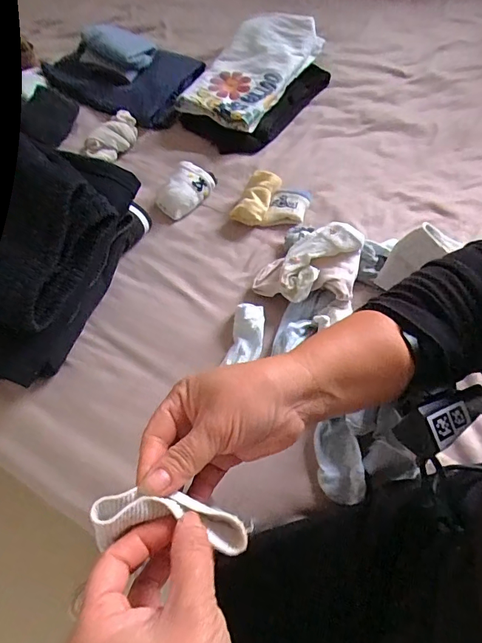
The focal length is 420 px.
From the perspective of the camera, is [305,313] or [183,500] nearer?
[183,500]

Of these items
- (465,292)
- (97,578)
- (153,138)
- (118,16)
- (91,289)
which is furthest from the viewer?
(118,16)

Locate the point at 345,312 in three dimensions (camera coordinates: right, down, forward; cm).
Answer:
(13.1, -1.2, 53.5)

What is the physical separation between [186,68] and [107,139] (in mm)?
212

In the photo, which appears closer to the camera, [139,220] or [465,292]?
[465,292]

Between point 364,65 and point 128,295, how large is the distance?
557 mm

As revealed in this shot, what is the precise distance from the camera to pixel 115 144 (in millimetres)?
659

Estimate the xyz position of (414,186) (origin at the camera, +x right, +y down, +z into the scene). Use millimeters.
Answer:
(259, -201, 633)

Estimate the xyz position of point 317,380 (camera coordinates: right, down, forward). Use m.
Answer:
(0.049, 0.038, 0.269)

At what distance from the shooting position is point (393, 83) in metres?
0.705

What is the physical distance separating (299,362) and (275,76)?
55.7cm

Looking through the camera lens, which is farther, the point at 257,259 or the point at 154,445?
the point at 257,259

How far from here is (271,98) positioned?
2.112 feet

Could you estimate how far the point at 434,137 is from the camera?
0.665 m

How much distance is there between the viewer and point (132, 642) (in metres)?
0.179

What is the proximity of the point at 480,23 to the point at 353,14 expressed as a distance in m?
0.221

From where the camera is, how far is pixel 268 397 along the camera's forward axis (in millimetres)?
256

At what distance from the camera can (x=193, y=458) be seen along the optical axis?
9.57 inches

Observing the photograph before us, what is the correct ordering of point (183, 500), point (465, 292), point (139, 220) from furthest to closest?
point (139, 220) > point (465, 292) > point (183, 500)

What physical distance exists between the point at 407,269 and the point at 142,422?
38.0 cm

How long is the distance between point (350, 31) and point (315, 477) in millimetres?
715

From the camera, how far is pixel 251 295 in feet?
1.849

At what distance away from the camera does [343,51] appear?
2.366 ft
